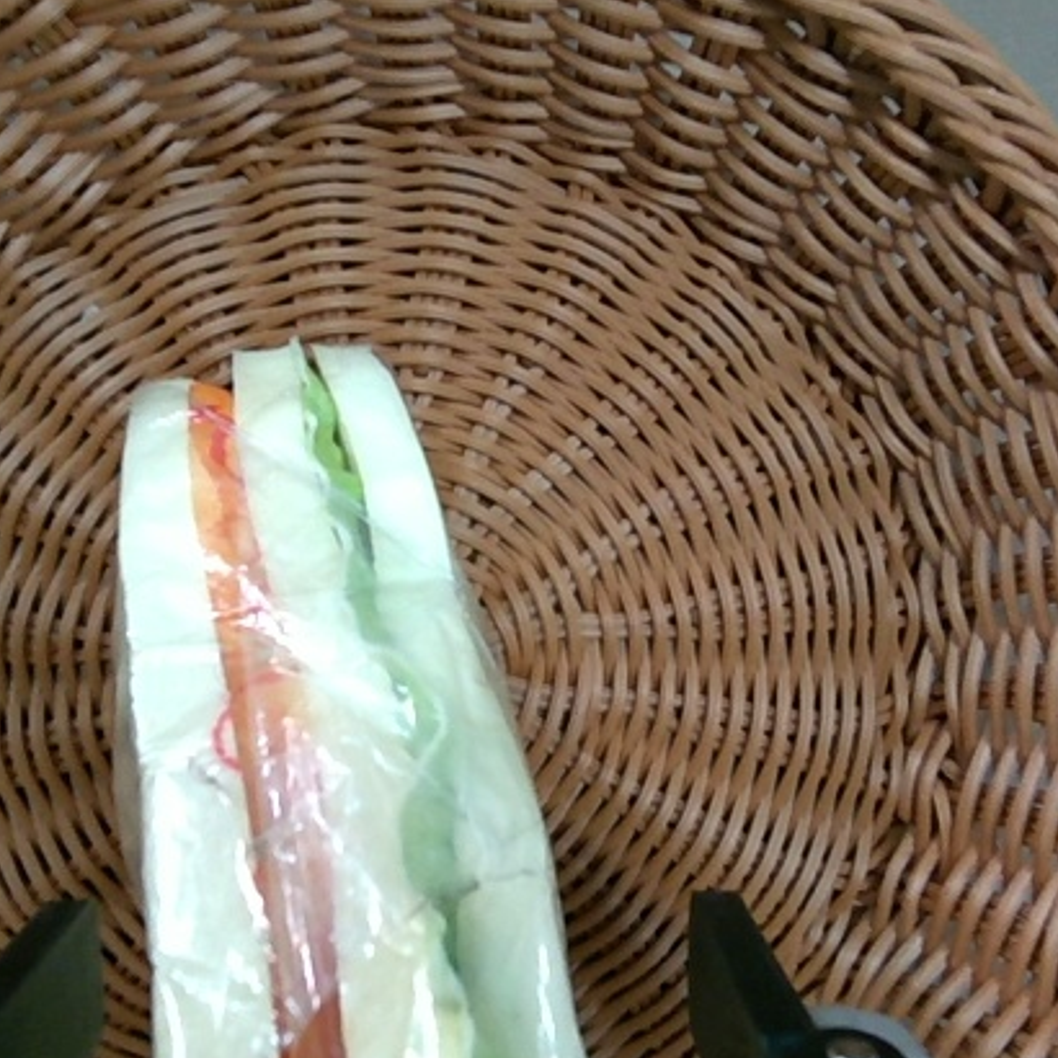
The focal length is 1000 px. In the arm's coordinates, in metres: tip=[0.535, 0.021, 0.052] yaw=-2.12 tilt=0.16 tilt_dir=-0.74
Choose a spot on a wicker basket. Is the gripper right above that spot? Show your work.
Wicker basket: pixel (796, 359)
Going straight down, the gripper lands at: (387, 864)
Gap right in the picture ~ 0.086 m
Gap up in the picture ~ 0.090 m
Picture right, in the arm's axes = (cos(yaw), sin(yaw)) = (cos(-2.12), sin(-2.12)) = (-0.522, -0.853)
Picture up, in the arm's axes = (-sin(yaw), cos(yaw)) = (0.853, -0.522)
Move = gap right * picture right + gap up * picture up = 0.086 * (-0.522, -0.853) + 0.090 * (0.853, -0.522) = (0.032, -0.120) m
Goal = tip + move = (0.535, 0.021) + (0.032, -0.120) = (0.567, -0.099) m
Distance to move = sqrt(0.032**2 + (-0.120)**2) = 0.124 m
Lined up (within 0.02 m)? 0.124 >= 0.02, so no
